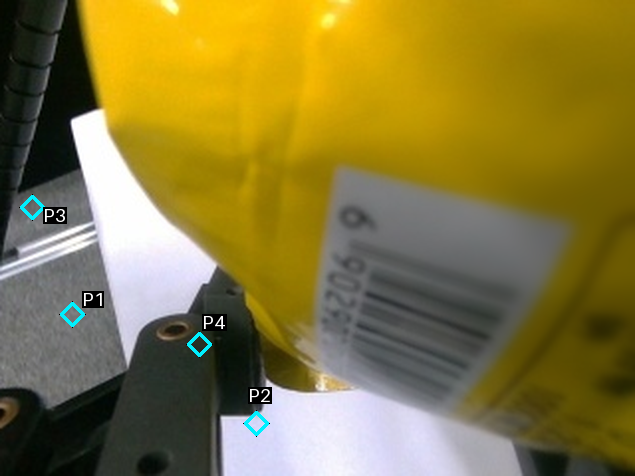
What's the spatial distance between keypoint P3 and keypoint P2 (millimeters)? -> around 1325 millimetres
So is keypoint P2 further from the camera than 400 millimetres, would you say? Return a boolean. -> false
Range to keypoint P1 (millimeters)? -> around 1007 millimetres
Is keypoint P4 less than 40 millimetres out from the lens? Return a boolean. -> false
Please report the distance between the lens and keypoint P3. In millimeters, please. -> around 1226 millimetres
